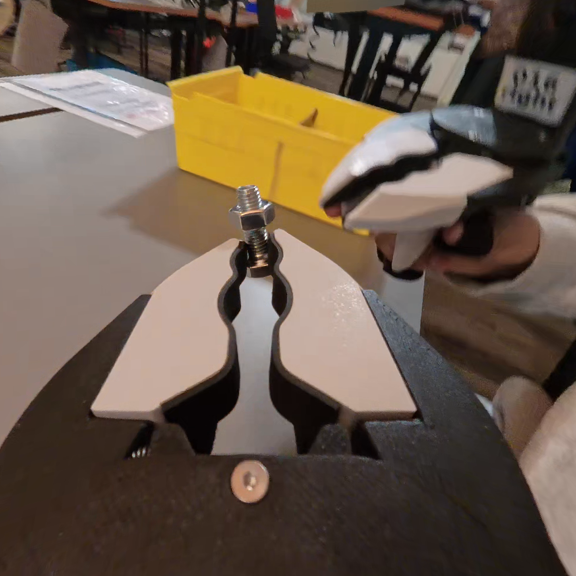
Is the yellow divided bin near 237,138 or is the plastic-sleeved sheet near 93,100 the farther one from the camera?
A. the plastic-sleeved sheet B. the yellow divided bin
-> A
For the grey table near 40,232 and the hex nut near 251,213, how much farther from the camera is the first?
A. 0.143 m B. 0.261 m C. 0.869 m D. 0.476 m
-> A
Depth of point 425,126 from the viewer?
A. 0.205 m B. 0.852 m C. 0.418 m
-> A
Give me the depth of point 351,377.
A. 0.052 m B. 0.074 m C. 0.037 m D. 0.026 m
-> B
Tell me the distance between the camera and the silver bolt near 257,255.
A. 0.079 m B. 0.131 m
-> B
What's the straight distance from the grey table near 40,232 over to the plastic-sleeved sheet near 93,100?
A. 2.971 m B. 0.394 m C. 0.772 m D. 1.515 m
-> B
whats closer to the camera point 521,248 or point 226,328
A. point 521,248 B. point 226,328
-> B
